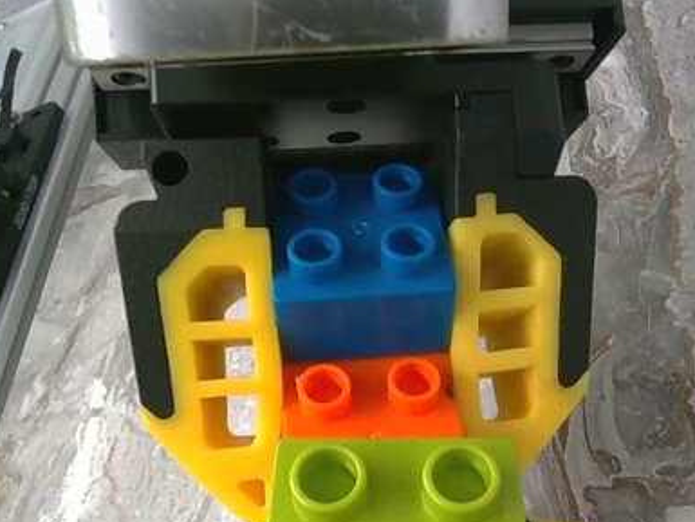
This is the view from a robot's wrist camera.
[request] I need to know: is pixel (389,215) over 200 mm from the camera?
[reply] no
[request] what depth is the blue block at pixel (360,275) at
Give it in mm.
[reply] 122 mm
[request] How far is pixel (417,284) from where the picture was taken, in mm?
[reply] 120 mm
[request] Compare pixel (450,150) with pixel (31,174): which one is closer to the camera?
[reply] pixel (450,150)
